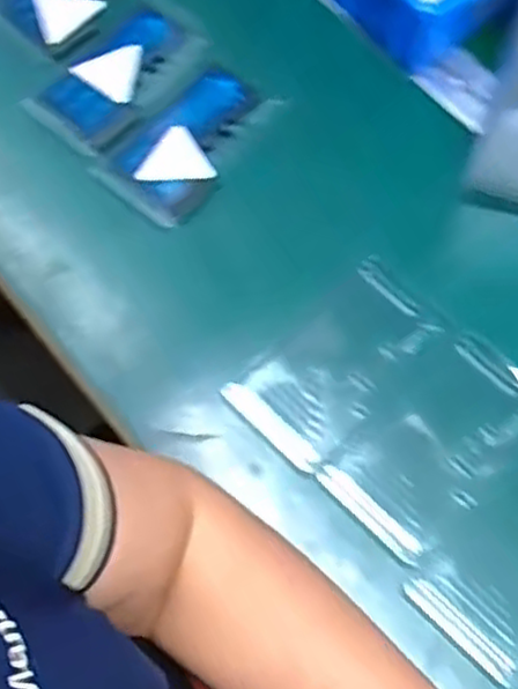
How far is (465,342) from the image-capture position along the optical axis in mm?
488

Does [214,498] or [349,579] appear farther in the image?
[349,579]

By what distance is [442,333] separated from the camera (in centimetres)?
48.9

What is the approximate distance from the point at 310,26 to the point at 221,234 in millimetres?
153

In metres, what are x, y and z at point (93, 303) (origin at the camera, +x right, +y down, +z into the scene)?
(-0.104, -0.026, 0.524)

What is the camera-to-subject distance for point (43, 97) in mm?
570

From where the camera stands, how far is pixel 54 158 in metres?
0.56

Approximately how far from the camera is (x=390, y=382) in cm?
48.0

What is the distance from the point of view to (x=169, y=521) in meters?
0.36

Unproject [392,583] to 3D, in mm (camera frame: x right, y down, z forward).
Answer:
(72, 128, 443)

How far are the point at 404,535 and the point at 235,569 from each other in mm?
114

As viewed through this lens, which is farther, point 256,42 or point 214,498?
point 256,42

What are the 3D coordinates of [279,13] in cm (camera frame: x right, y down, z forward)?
(1.3, -21.9, 56.8)

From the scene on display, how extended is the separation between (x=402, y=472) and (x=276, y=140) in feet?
0.74

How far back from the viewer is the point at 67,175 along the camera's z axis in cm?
54.9

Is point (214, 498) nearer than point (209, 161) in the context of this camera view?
Yes

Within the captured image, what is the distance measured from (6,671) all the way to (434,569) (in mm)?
271

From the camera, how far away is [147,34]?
0.58 metres

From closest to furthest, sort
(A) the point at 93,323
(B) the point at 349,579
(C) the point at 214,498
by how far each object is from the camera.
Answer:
(C) the point at 214,498 < (B) the point at 349,579 < (A) the point at 93,323

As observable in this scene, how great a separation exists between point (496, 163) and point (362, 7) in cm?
14.3

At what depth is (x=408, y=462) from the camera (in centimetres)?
46.9

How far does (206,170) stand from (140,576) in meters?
0.29

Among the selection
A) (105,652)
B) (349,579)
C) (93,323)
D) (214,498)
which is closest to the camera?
(105,652)
